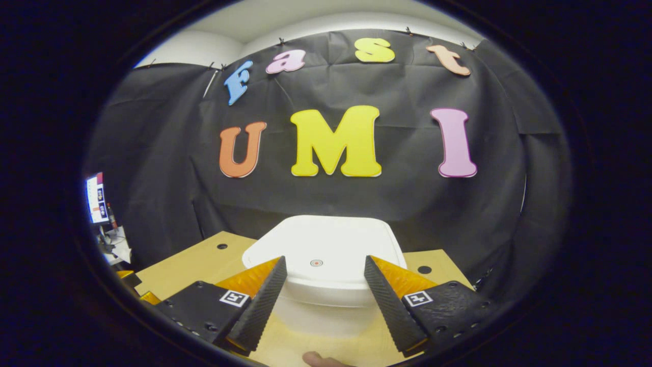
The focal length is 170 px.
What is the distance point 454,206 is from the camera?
482 mm

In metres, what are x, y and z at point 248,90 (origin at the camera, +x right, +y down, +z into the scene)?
(-0.436, -0.605, 0.660)

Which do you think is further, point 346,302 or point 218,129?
point 218,129

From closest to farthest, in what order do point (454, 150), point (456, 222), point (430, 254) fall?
point (454, 150), point (456, 222), point (430, 254)

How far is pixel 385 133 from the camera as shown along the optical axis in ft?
1.741

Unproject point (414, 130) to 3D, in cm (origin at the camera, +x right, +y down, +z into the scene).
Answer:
(31.0, -23.9, 49.6)

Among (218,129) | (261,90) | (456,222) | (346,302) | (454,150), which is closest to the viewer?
(346,302)

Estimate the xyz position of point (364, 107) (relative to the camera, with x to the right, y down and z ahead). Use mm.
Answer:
(136, -348, 537)

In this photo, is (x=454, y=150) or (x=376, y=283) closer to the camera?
(x=376, y=283)

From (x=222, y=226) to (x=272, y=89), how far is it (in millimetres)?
887

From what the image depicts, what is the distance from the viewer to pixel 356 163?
22.58 inches

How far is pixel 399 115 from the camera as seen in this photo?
1.663 ft

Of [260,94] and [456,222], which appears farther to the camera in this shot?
[260,94]

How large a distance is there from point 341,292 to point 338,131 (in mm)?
568

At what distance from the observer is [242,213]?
2.371ft

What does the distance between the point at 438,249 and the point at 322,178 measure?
24.12 inches

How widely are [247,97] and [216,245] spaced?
878 mm

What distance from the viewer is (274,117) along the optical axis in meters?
0.639

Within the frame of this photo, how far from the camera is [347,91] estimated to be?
54.8 cm

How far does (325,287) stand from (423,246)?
2.013ft

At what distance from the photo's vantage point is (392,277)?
0.100 m

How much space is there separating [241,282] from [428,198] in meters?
0.597

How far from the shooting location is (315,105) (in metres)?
0.587
